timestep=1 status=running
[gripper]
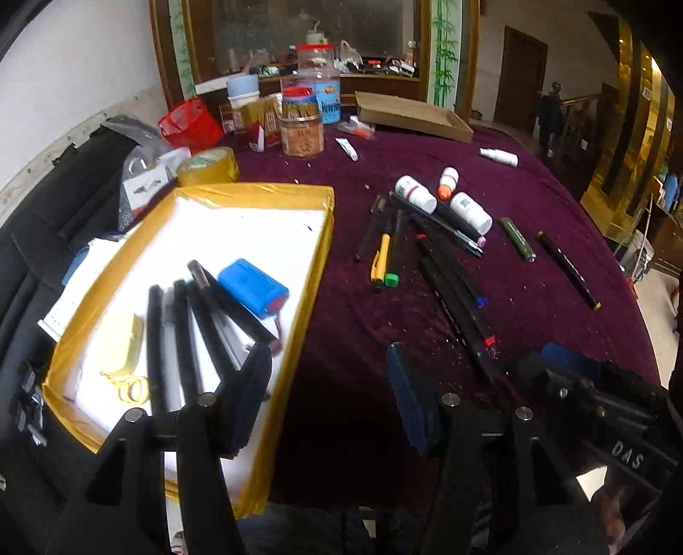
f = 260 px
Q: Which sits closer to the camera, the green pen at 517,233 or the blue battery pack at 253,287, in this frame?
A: the blue battery pack
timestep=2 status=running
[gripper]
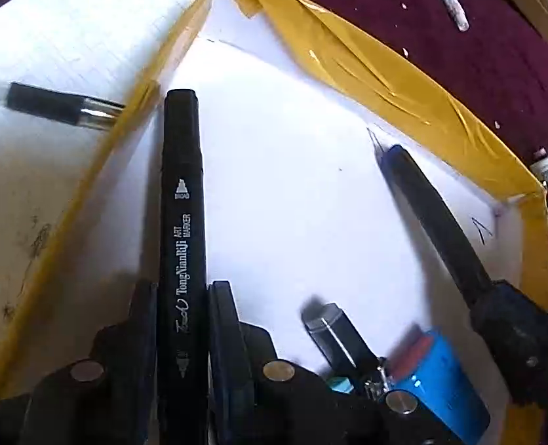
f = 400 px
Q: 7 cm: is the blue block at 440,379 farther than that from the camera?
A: yes
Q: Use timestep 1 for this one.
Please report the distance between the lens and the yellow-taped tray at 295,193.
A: 30 cm
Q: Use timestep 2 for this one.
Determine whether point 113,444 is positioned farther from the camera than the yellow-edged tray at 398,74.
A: no
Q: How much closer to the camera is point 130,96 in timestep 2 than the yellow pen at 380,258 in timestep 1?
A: 12 cm
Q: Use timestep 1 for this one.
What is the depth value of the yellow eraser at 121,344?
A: 18 cm
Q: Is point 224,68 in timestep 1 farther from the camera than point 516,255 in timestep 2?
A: yes
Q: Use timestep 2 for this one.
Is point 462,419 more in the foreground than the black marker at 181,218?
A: no
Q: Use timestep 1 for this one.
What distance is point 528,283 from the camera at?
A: 25 cm
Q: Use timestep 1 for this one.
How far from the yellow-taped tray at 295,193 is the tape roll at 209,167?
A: 18 cm
